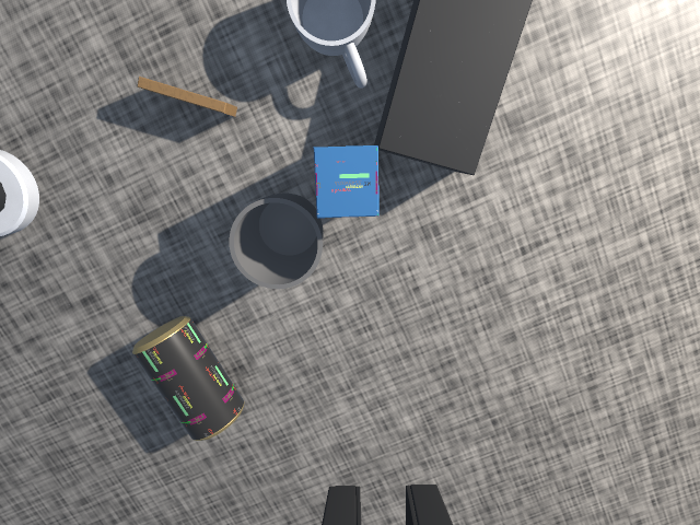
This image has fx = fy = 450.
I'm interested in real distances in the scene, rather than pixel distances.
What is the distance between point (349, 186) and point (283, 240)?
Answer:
approx. 15.8 centimetres
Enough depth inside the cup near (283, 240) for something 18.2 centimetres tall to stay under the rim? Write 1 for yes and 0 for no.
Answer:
0
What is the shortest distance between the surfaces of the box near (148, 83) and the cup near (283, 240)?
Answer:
approx. 8.4 centimetres
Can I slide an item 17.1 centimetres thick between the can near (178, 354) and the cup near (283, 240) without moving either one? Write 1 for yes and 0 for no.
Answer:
0
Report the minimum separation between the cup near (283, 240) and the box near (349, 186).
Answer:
approx. 0.7 centimetres
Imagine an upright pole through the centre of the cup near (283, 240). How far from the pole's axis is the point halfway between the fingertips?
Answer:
approx. 8.3 centimetres
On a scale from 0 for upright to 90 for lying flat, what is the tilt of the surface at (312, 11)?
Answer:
approx. 90°
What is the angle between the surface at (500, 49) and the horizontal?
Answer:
approx. 0°
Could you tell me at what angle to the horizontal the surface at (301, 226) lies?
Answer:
approx. 0°
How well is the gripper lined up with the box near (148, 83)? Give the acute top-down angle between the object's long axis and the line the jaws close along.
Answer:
approx. 17°
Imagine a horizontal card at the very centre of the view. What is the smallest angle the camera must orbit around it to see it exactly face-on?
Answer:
approx. 14°
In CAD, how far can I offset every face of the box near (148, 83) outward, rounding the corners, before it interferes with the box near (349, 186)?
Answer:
approx. 9.2 centimetres
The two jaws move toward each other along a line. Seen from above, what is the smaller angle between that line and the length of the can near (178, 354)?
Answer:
approx. 64°
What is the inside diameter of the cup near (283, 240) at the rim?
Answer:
approx. 7.3 centimetres
